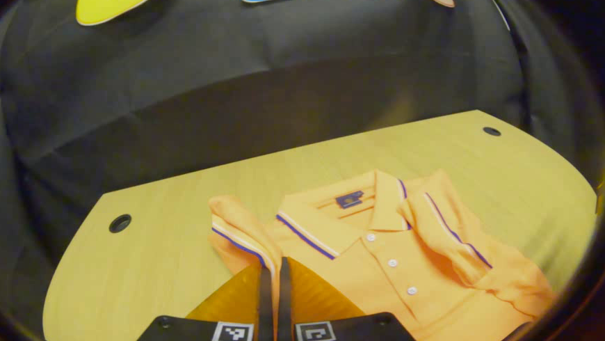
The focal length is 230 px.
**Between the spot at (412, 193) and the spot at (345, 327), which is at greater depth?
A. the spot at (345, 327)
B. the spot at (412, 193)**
B.

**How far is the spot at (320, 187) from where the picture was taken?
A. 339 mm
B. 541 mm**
A.

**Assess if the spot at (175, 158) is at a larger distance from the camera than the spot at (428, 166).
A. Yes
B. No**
A.

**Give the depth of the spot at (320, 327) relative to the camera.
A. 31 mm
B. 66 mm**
B.

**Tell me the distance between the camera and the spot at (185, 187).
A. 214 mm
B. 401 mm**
B.

